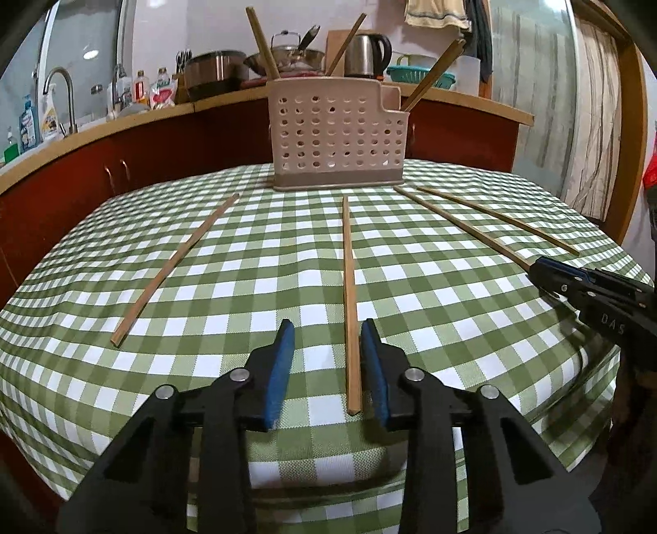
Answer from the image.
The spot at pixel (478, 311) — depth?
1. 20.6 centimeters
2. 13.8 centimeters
2. 13.8 centimeters
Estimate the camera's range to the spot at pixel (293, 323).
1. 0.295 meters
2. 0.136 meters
2. 0.136 meters
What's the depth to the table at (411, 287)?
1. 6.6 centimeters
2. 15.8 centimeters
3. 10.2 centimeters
2. 15.8 centimeters
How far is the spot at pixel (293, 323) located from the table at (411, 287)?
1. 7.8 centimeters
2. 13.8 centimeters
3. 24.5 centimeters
1. 7.8 centimeters
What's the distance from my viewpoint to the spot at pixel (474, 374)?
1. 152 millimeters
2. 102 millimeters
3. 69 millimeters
2. 102 millimeters
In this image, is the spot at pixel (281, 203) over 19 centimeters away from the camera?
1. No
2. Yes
2. Yes
